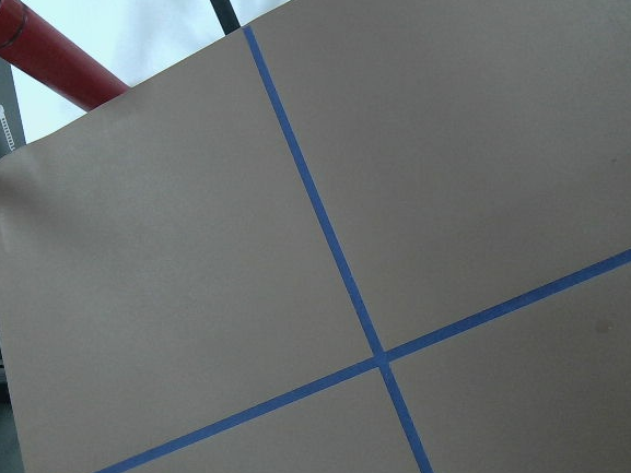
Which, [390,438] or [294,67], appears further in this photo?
[294,67]

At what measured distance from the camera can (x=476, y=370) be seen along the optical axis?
0.43 meters

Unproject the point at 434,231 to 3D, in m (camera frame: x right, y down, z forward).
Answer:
(0.111, -0.005, 0.471)

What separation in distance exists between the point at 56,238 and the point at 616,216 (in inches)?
22.74

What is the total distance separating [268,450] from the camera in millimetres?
471

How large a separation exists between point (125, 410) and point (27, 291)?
18.8cm

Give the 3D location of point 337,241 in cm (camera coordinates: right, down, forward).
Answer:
(2.1, 0.5, 49.5)

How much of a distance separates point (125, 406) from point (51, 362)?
0.10 meters

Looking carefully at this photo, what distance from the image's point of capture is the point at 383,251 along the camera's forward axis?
481 millimetres

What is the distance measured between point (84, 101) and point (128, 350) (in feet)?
1.06

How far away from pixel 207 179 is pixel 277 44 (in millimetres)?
168

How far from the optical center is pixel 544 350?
0.42 m

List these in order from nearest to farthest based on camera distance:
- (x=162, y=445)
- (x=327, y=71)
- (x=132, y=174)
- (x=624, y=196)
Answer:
(x=624, y=196) → (x=162, y=445) → (x=327, y=71) → (x=132, y=174)

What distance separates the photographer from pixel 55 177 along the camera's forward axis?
0.61 metres

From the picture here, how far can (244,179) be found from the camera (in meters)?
0.54

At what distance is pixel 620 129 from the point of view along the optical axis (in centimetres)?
44.4

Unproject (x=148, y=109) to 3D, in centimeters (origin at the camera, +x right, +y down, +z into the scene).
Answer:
(-19.2, -14.6, 59.2)

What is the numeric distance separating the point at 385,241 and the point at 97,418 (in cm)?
34.6

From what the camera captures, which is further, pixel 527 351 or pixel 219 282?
pixel 219 282

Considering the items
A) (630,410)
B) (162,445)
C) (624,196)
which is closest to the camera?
(630,410)

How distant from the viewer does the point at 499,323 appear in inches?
17.25

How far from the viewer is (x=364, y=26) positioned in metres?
0.54

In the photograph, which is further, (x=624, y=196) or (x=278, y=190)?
(x=278, y=190)
